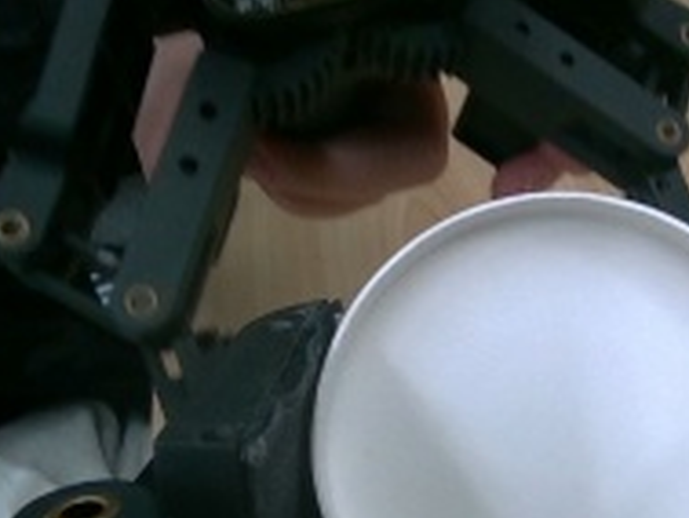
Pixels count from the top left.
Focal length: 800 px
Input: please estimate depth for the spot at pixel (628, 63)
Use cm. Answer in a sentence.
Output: The distance from the camera to the spot at pixel (628, 63) is 15.5 centimeters.
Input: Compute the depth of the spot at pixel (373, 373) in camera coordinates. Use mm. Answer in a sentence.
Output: Relative to the camera, the spot at pixel (373, 373) sits at a depth of 84 millimeters.
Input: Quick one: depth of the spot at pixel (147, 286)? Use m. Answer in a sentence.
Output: The estimated depth of the spot at pixel (147, 286) from the camera is 0.133 meters.
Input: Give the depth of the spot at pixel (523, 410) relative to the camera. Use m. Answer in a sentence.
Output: The spot at pixel (523, 410) is at a depth of 0.080 meters.
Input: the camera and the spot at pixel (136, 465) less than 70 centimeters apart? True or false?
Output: true
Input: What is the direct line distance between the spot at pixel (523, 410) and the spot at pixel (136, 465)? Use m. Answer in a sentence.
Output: The spot at pixel (136, 465) lies at a distance from the spot at pixel (523, 410) of about 0.301 meters.
